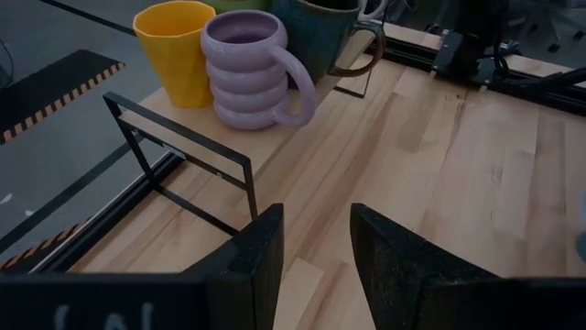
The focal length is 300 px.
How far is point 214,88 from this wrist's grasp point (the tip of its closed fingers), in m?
0.25

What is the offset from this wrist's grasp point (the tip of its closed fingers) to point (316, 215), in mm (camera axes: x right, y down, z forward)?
(22, 52, 334)

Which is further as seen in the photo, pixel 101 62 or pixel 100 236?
pixel 101 62

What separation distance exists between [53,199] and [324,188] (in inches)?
61.87

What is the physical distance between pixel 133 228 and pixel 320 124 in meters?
0.36

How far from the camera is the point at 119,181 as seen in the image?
1.51 m

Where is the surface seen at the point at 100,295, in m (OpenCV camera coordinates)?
(-0.023, 0.015, 0.035)

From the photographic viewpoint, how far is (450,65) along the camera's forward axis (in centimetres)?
65.4

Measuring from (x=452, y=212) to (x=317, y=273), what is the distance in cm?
23.1

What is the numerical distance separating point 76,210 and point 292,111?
1.49m

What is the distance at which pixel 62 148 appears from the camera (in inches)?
65.12

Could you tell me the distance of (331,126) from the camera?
56.9 cm

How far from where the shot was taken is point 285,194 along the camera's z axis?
1.530 feet

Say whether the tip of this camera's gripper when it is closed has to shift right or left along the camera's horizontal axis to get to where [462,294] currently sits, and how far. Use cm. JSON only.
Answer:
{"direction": "right", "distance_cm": 1.7}

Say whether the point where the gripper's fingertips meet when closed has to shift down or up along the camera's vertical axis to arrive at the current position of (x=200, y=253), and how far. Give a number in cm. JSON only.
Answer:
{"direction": "down", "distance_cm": 9.8}

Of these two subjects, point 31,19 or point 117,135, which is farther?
point 31,19

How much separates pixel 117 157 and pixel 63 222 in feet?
1.36

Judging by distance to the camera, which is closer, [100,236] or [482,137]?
[100,236]

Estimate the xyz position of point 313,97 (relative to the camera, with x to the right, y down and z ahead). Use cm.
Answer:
(1.8, -6.6, 27.9)

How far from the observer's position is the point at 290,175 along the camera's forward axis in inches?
19.32

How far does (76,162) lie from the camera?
1.59 metres

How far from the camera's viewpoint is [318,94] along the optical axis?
0.39 metres

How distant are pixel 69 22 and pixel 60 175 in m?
1.86

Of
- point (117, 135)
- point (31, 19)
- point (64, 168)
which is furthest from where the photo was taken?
point (31, 19)

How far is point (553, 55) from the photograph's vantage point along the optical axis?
2.31 m

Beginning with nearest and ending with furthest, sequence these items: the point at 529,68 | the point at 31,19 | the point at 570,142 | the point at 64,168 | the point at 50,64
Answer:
the point at 570,142
the point at 529,68
the point at 64,168
the point at 50,64
the point at 31,19

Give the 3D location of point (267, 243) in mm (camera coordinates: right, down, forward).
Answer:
(-7, 19, 73)
